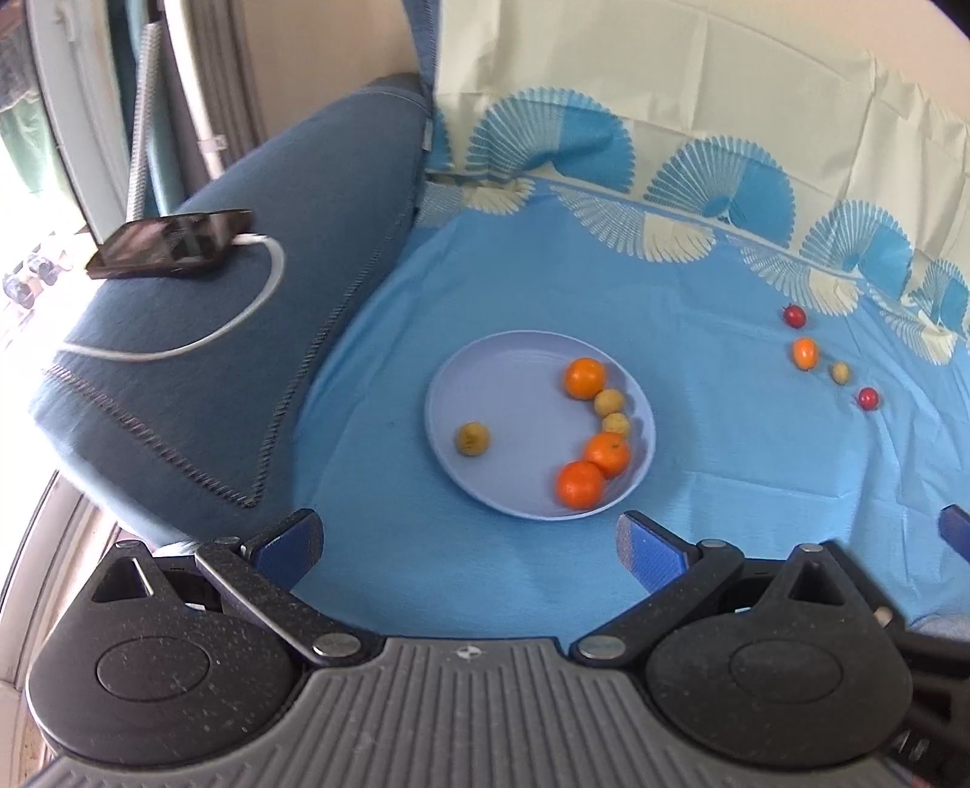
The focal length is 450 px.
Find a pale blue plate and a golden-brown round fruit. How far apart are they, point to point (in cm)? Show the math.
Pale blue plate: pixel (503, 381), depth: about 41.4 cm
Golden-brown round fruit: pixel (473, 439), depth: about 35.9 cm
Difference across the image: about 5.6 cm
Depth difference = 41.4 - 35.9 = 5.5 cm
Straight-line distance = sqrt(difference across the image^2 + depth difference^2) = sqrt(5.6^2 + 5.5^2) = 7.8 cm
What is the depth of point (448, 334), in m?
0.46
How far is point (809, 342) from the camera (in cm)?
43.7
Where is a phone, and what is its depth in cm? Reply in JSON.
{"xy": [183, 244], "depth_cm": 27.9}
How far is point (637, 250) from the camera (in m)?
0.56
